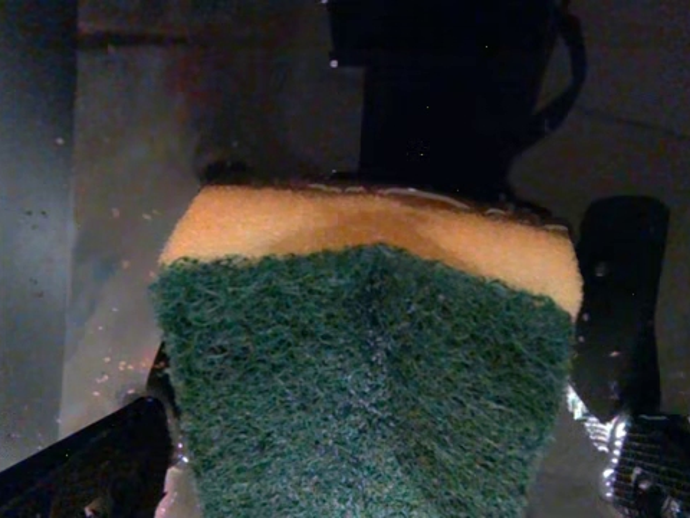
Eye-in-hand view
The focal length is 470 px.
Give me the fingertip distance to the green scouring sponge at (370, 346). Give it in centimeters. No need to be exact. The separation between the fingertips and the green scouring sponge at (370, 346) measures 3 centimeters.
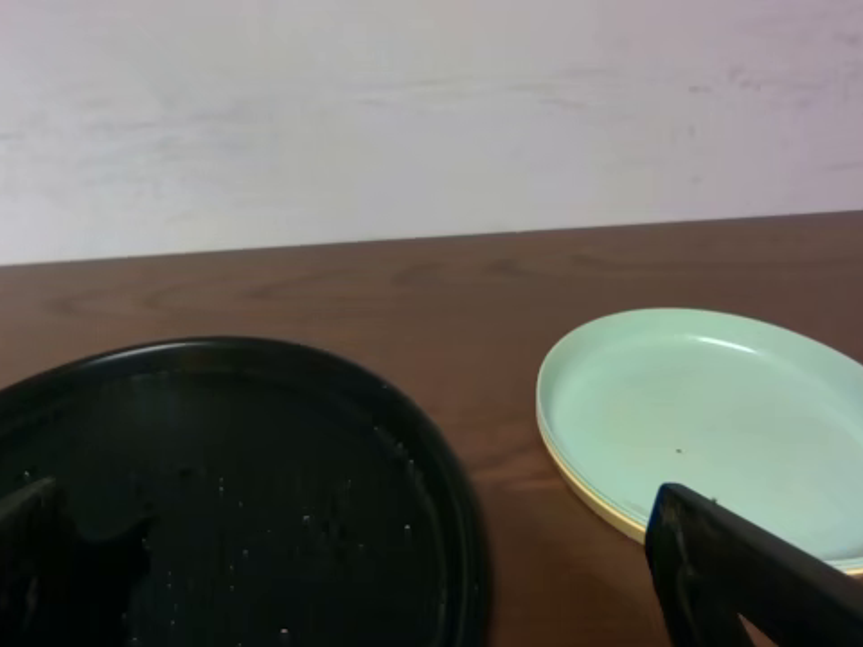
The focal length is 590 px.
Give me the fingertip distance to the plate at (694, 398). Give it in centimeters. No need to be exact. The separation between the fingertips and the plate at (694, 398) measures 32 centimeters.
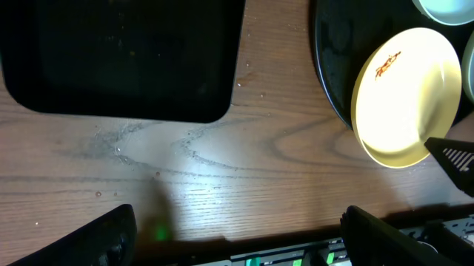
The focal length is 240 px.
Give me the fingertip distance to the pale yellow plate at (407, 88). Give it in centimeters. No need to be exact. The separation between the fingertips and the pale yellow plate at (407, 88) measures 36 centimeters.
